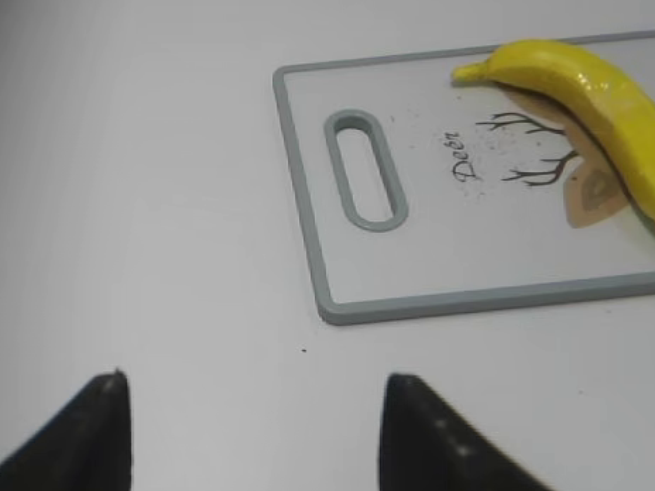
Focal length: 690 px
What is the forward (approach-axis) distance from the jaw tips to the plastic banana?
0.346 meters
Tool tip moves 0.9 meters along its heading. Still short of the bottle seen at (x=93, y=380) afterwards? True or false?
not visible
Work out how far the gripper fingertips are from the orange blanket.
can't see any orange blanket
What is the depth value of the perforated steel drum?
not in view
